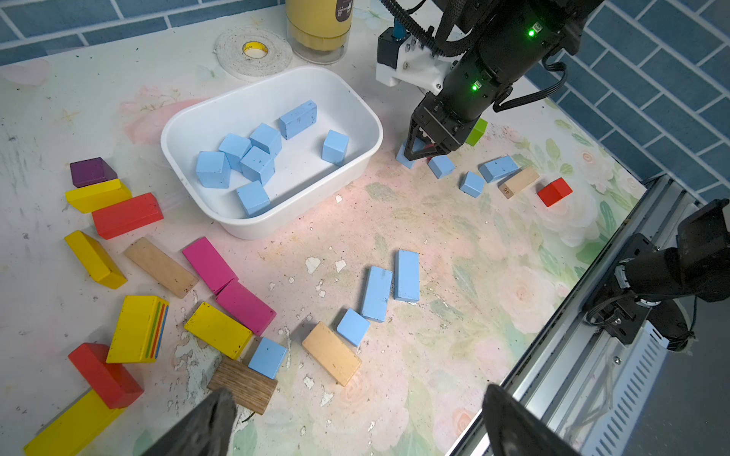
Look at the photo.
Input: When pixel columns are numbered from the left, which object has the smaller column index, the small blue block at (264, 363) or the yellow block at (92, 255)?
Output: The yellow block
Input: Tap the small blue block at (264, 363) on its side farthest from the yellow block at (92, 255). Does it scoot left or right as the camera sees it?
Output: Left
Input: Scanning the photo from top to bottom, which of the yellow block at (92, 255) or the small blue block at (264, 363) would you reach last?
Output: The small blue block
